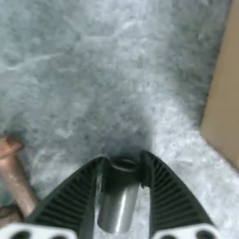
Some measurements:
Q: Compare the point at (141, 211) with the point at (174, 53): which one is closer to the camera?
a: the point at (174, 53) b: the point at (141, 211)
A: a: the point at (174, 53)
Q: What's the camera's distance to the sleeve @ (117, 199)?
a: 97 mm b: 204 mm
A: a: 97 mm
Q: Estimate how far from the lens the bolt @ (11, 169) is.
a: 53 mm b: 29 mm c: 175 mm d: 96 mm
A: d: 96 mm
Q: depth from camera for the point at (20, 50)
a: 89 mm b: 299 mm c: 163 mm d: 48 mm
A: a: 89 mm
Q: how far away is the bolt @ (11, 169) from the sleeve @ (117, 199)
a: 46 mm b: 70 mm
A: a: 46 mm
Q: At what distance from the camera does the point at (194, 135) appear?
a: 637 mm b: 91 mm c: 333 mm d: 175 mm
A: b: 91 mm
Q: What's the depth to the point at (7, 198)?
a: 62 mm b: 109 mm
A: b: 109 mm
Q: Find the depth of the point at (7, 112).
a: 870 mm b: 96 mm c: 201 mm d: 418 mm
A: b: 96 mm
